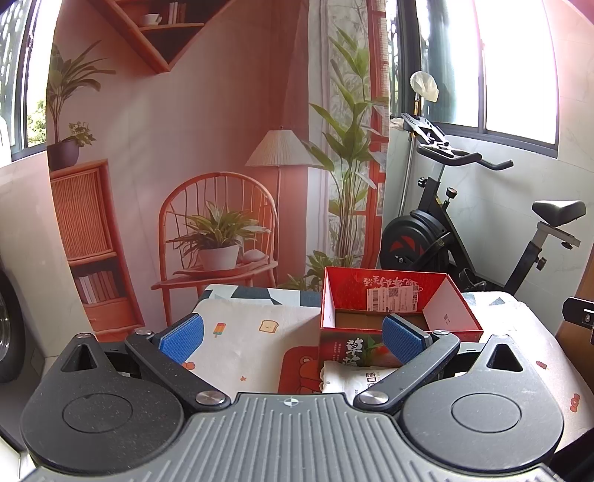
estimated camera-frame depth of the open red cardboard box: 25 in
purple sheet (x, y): can't see any purple sheet
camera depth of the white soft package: 17 in
